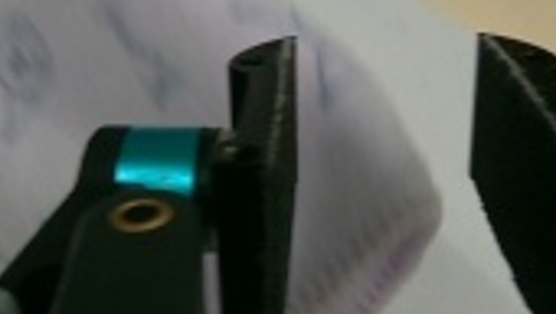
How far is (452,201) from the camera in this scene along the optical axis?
0.295 metres

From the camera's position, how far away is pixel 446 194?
297mm

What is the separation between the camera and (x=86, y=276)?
63 mm

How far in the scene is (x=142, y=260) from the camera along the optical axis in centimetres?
6.4

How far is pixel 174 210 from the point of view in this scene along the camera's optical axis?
7.1 cm

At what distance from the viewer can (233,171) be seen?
76mm

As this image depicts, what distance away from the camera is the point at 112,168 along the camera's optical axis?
3.09 inches

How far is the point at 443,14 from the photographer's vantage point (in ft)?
1.134

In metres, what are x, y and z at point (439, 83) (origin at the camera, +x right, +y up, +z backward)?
(0.075, 0.034, -0.325)

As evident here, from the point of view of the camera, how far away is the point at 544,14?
36.6 cm
